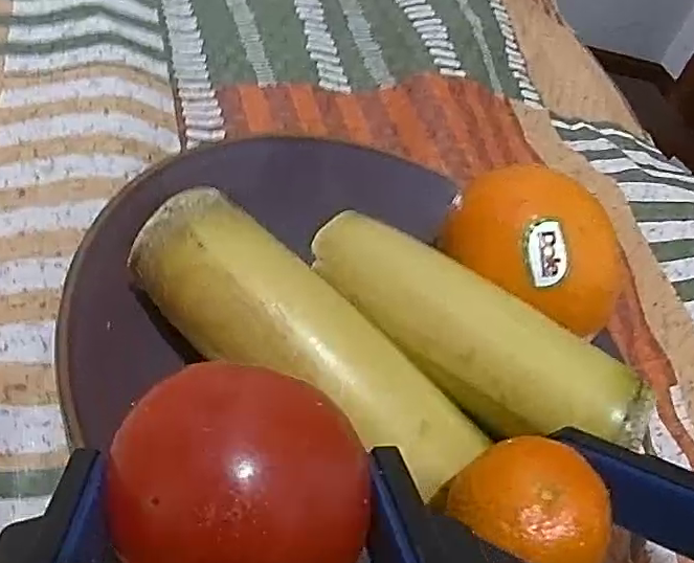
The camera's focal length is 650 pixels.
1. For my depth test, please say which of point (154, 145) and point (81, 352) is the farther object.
Point (154, 145).
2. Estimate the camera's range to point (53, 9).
About 263 millimetres.
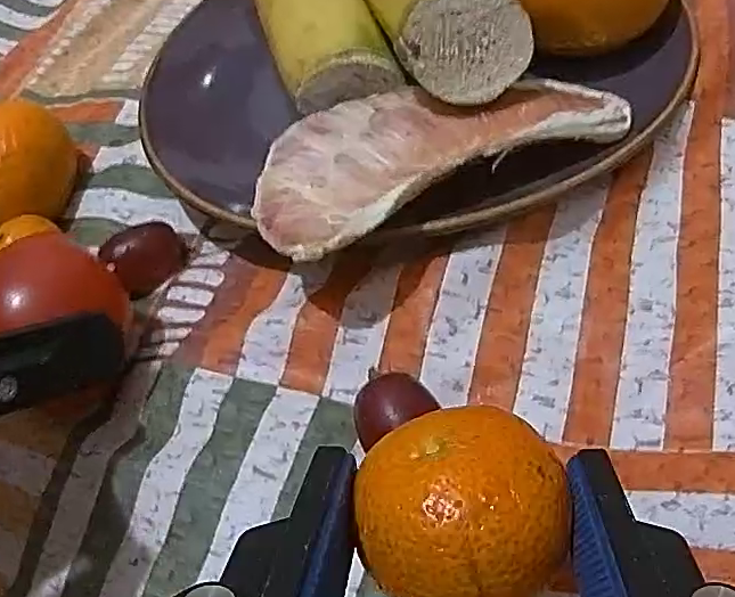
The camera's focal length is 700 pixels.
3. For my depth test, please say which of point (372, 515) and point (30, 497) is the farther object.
Point (30, 497).
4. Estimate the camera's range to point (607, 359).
About 164 millimetres.
